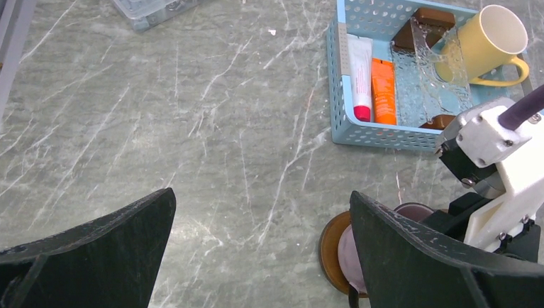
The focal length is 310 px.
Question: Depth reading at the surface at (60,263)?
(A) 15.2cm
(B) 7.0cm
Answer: B

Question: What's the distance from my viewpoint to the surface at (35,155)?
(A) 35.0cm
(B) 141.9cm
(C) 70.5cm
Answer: A

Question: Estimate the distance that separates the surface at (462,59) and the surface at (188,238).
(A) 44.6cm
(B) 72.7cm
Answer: A

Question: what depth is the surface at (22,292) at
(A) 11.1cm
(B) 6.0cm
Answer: B

